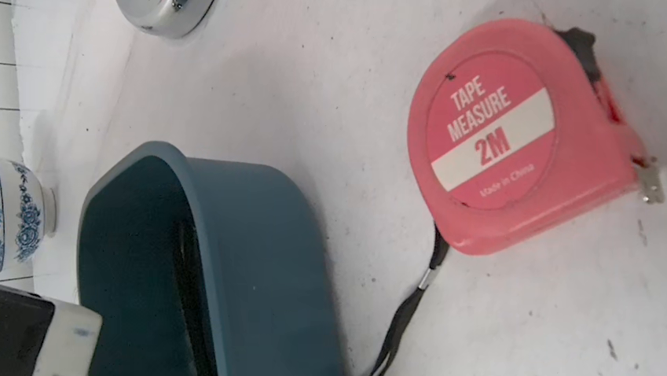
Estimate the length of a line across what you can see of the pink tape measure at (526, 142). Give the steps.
Actual size: about 5.5 cm
Edges: (490, 23), (552, 226)
Size in pixels = sqrt((552 - 490)^2 + (226 - 23)^2) = 212 px
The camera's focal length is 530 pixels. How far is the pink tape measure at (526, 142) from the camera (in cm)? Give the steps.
Depth = focal length * actual size / size in pixels = 530 * 5.5 / 212 = 13.8 cm
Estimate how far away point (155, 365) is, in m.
0.322
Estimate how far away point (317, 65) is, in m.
0.238
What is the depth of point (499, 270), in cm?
17.3
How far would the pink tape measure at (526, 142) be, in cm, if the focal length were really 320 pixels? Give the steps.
Depth = focal length * actual size / size in pixels = 320 * 5.5 / 212 = 8.3 cm
